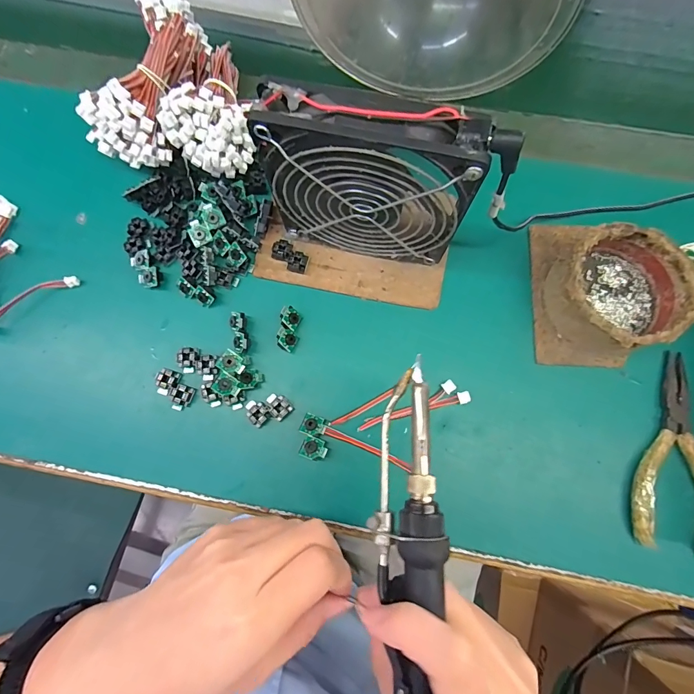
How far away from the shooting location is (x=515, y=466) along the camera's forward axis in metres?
0.264

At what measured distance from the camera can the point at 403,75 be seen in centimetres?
30.9

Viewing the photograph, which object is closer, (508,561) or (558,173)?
(508,561)

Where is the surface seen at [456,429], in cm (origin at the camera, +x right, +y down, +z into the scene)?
(7.9, 5.9, 27.0)

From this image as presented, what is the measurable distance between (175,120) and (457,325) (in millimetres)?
252

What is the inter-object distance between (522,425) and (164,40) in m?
0.377

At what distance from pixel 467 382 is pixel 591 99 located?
10.98 inches

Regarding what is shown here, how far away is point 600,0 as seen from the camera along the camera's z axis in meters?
0.348

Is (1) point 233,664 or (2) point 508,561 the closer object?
(1) point 233,664

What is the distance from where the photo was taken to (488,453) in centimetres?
26.7

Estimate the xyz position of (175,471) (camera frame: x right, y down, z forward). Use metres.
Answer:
(-0.122, 0.088, 0.269)

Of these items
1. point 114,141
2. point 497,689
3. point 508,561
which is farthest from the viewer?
point 114,141

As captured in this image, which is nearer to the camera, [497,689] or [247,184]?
[497,689]

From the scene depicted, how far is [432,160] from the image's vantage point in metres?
0.182

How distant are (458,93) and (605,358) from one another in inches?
9.40

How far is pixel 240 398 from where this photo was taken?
27.4 centimetres

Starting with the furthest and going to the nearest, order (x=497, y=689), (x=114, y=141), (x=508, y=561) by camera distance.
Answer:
1. (x=114, y=141)
2. (x=508, y=561)
3. (x=497, y=689)

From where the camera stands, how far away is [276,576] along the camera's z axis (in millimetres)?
170

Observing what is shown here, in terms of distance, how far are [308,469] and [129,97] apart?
29.0 cm

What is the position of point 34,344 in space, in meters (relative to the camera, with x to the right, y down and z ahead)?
(-0.243, -0.002, 0.294)

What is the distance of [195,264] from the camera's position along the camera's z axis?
289mm

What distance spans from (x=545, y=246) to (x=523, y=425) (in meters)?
0.139

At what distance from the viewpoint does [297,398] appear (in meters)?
0.278
